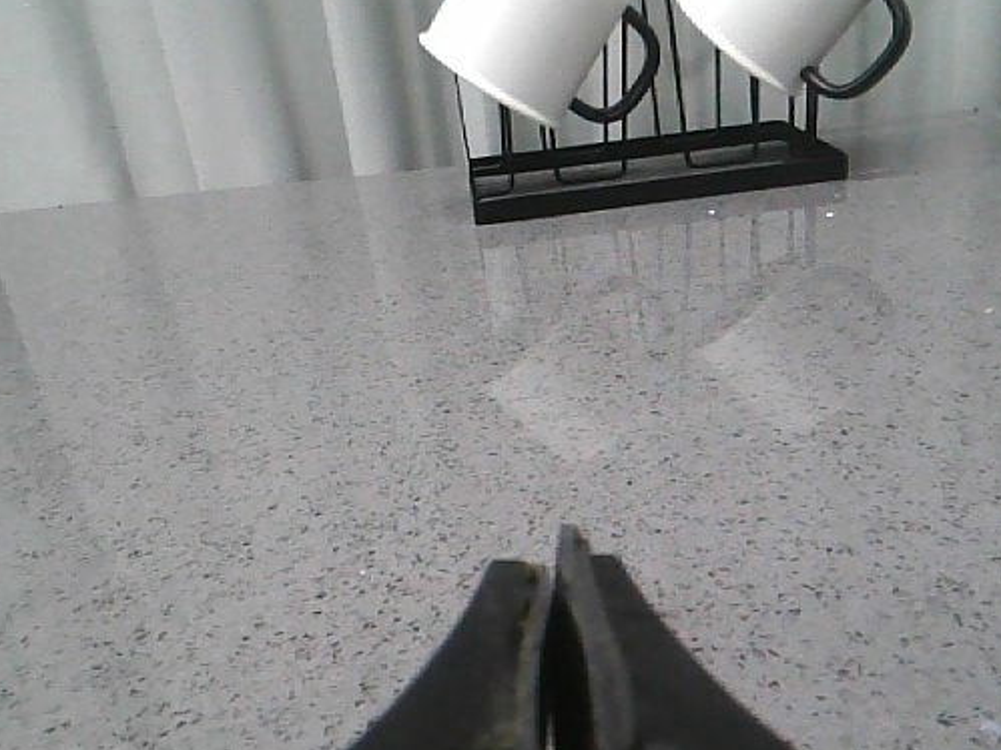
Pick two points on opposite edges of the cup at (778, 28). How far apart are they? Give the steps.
Actual span ≈ 11.2 cm
Endpoints: (697, 28), (911, 28)
Span in the image = 911 - 697 = 214 px
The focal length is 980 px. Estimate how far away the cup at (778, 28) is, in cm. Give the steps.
Depth = focal length * actual span / span in the image = 980 * 11.2 / 214 = 51.3 cm
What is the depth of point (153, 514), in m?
0.310
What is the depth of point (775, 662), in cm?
22.0
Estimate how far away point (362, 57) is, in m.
0.718
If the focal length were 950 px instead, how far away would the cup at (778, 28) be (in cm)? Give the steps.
Depth = focal length * actual span / span in the image = 950 * 11.2 / 214 = 49.7 cm
